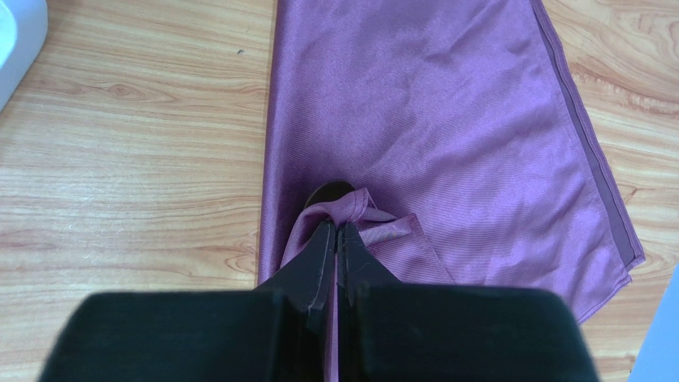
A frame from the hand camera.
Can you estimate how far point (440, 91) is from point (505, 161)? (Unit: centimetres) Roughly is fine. 7 centimeters
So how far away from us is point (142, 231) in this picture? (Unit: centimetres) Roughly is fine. 17 centimeters
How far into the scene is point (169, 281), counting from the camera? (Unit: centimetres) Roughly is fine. 18 centimeters
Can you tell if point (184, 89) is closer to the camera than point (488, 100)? yep
